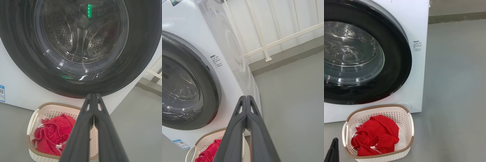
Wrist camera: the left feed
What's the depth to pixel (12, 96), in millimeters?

Around 525 mm

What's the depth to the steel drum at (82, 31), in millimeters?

Around 392 mm

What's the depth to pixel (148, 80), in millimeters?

Around 1536 mm

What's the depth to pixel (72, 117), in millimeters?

Around 533 mm

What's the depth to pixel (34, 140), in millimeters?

Around 401 mm

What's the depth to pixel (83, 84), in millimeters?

Around 425 mm

